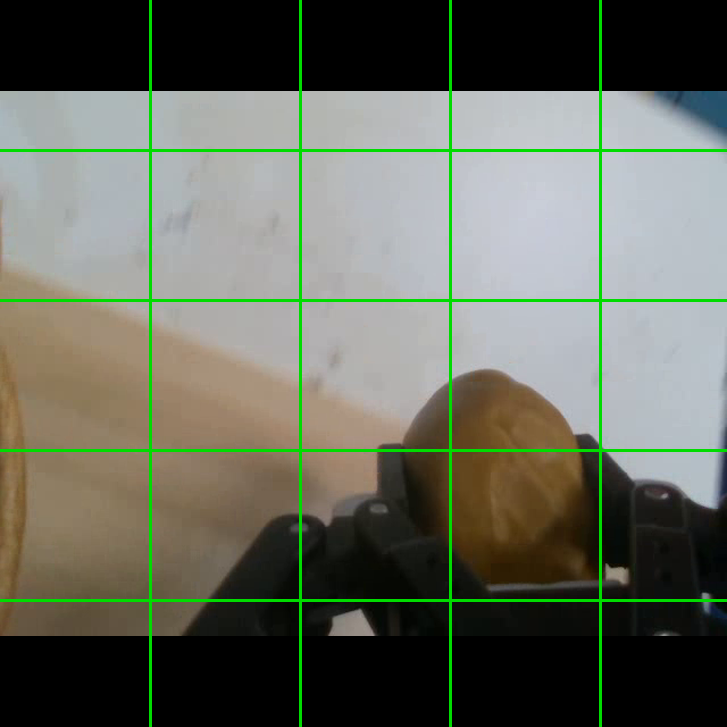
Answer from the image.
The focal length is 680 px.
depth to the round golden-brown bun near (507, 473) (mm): 154
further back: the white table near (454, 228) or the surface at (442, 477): white table near (454, 228)
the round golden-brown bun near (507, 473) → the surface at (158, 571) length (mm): 159
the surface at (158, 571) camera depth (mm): 257
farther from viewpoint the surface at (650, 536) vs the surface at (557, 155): surface at (557, 155)
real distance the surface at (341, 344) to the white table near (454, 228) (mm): 100
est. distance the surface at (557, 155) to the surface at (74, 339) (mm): 296
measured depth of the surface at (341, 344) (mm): 321
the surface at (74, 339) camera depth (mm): 278
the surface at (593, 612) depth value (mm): 108
